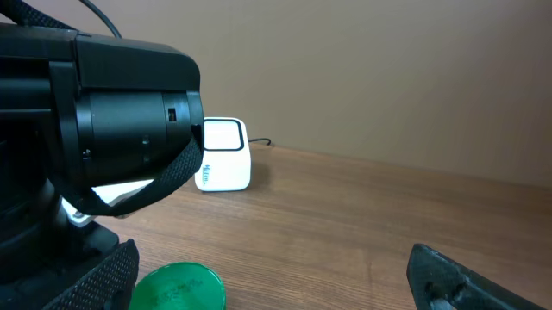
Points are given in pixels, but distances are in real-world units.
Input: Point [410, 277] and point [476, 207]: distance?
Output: My estimate is 498 mm.
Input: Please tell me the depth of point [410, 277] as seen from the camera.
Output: About 94 mm.
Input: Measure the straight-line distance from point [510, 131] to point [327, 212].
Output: My estimate is 415 mm.
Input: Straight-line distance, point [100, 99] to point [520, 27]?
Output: roughly 633 mm
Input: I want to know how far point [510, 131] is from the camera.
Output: I'd say 539 mm.
